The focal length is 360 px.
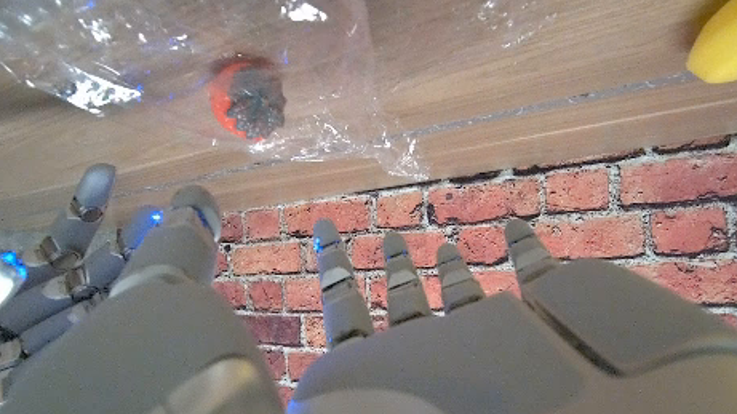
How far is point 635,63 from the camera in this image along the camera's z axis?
263mm

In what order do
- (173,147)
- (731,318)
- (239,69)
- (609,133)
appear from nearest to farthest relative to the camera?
(239,69) → (173,147) → (609,133) → (731,318)

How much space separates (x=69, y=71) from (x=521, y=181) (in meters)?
0.565

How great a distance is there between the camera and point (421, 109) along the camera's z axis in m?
0.310

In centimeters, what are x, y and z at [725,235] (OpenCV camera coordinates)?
(49.3, 3.8, 49.5)

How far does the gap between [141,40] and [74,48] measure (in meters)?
0.034

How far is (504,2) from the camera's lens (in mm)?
186

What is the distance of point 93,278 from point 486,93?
28.9 cm

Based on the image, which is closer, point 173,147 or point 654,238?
point 173,147

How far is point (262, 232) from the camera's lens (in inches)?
29.44

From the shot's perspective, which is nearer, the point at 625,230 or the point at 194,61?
the point at 194,61

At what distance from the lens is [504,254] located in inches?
23.04

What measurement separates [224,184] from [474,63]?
0.393 m

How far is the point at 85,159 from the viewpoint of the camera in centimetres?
35.6

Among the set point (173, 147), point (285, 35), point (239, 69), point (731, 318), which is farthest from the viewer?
point (731, 318)

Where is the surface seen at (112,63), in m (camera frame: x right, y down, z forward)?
(-0.137, -0.070, 0.197)

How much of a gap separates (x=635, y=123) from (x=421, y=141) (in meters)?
0.238

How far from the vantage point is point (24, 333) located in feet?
0.571

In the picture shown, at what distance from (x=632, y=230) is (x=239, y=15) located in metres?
0.588

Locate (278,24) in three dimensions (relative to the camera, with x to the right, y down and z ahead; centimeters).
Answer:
(-4.4, -8.2, 18.3)

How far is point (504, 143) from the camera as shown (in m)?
0.437

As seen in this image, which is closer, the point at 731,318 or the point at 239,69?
the point at 239,69

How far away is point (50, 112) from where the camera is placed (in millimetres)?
254
